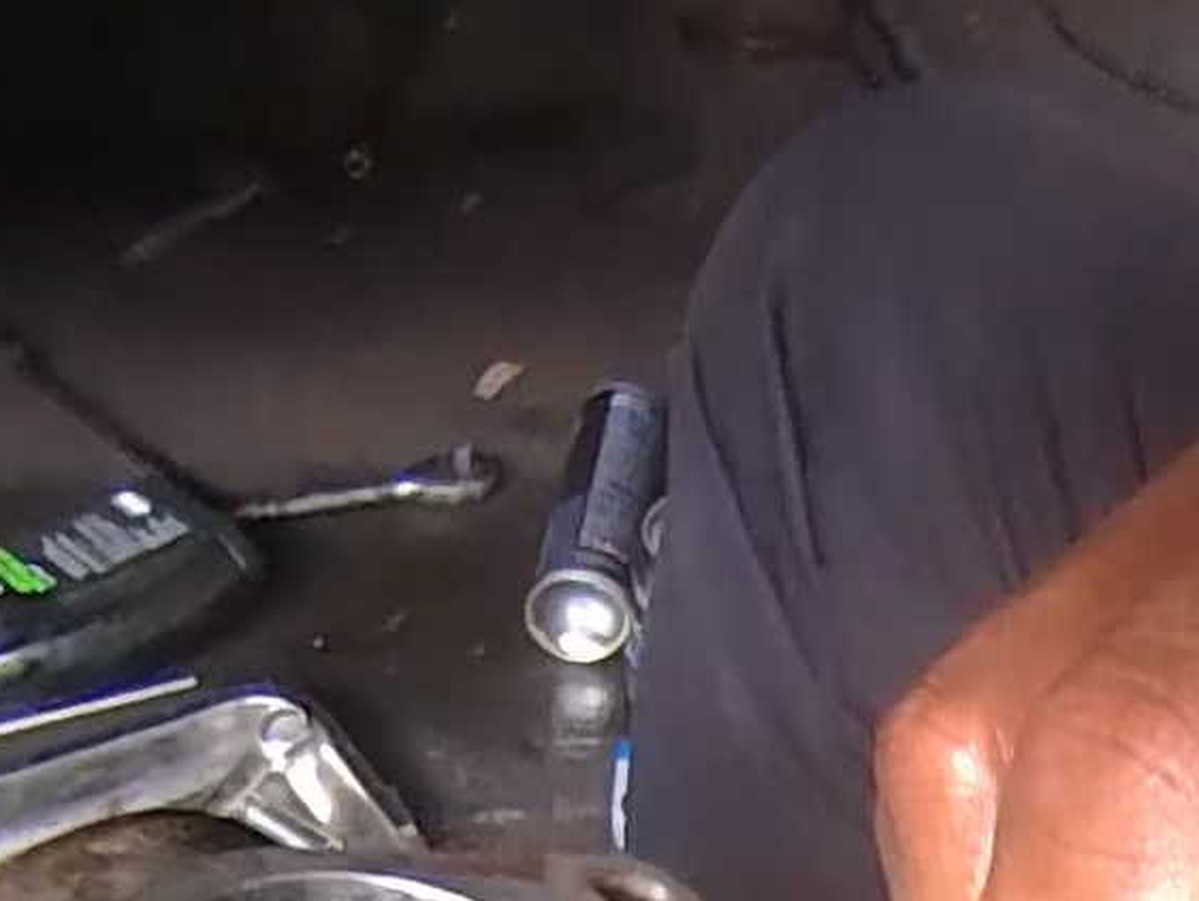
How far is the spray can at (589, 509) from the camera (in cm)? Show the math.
Endpoints: (645, 387), (569, 664)
Actual size ≈ 19.0 cm
Apparent size = √((645 − 569)² + (664 − 387)²) = 287 px
Focal length ≈ 1500 px
Distance from the camera = focal length × actual size / apparent size = 1500 × 19.0 / 287 = 99.3 cm
